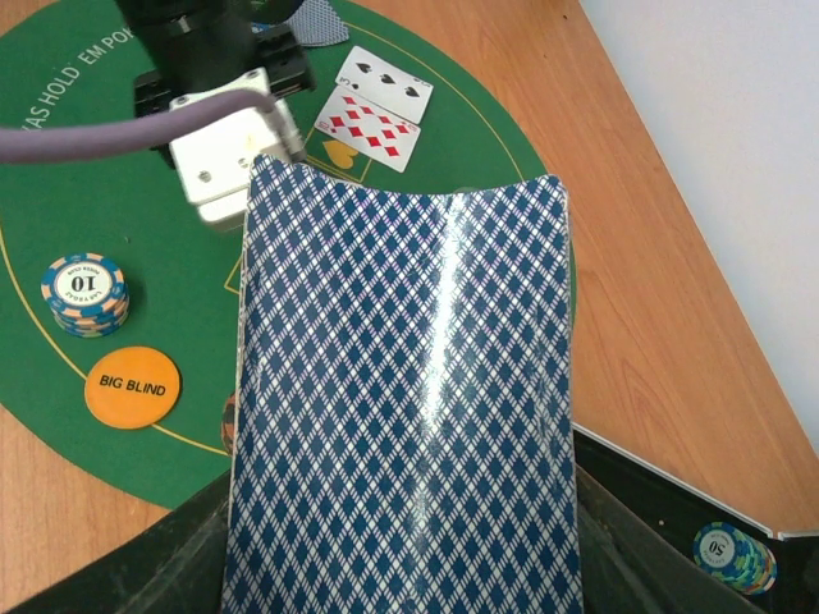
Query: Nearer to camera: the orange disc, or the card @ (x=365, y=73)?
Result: The orange disc
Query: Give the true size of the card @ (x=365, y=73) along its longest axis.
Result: 8.4 cm
